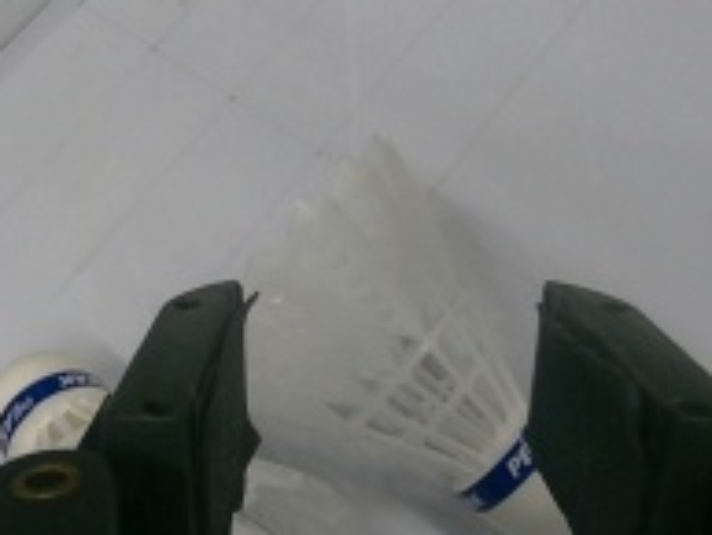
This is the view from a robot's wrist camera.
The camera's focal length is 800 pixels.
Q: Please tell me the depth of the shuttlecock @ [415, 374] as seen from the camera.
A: 0.140m
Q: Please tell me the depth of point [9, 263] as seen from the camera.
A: 0.203m
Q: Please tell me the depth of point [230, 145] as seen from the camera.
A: 0.211m
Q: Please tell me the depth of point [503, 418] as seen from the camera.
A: 0.149m
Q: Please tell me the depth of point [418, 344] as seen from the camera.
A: 0.142m
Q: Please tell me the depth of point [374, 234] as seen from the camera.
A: 0.143m
